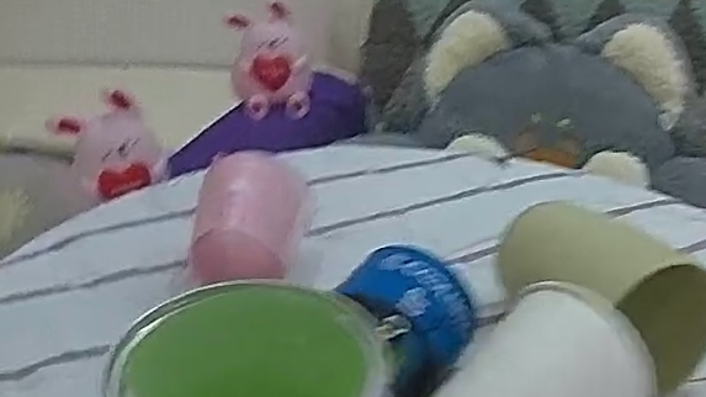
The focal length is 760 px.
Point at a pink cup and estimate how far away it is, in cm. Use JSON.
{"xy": [248, 232], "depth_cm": 39.2}
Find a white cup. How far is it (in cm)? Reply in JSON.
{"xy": [563, 376], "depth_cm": 27.7}
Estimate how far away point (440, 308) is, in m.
0.323
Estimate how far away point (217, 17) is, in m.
1.461
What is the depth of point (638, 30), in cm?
95.7
